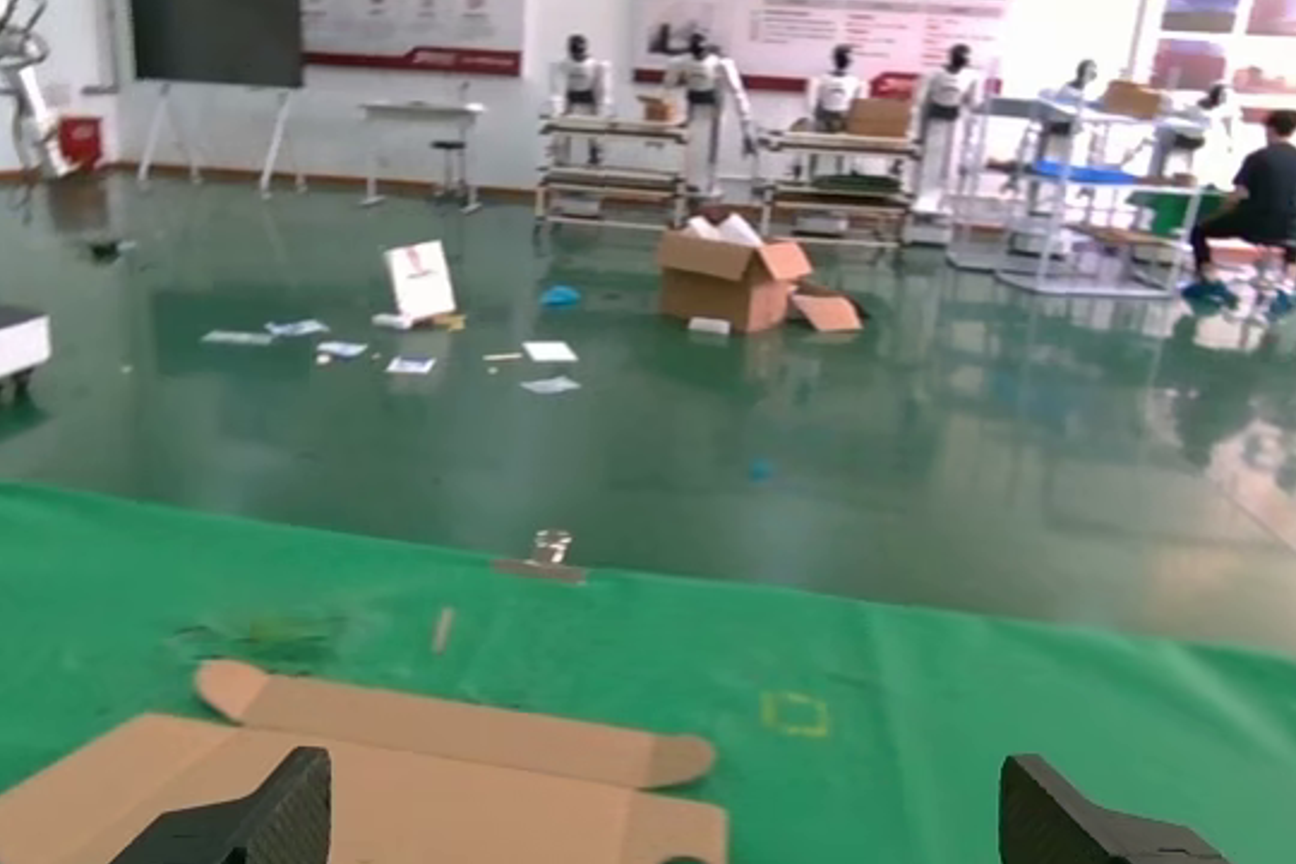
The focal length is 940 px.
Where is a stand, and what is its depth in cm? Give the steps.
Position in the image: (212, 32)
Endpoints: (138, 81), (303, 81)
Span in pixels = 303 - 138 = 165 px
True span ~ 125.9 cm
Distance = focal length * true span / span in pixels = 940 * 125.9 / 165 = 717.2 cm
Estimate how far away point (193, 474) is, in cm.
262.5
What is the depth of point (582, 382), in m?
3.684
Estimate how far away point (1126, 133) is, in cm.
612.8
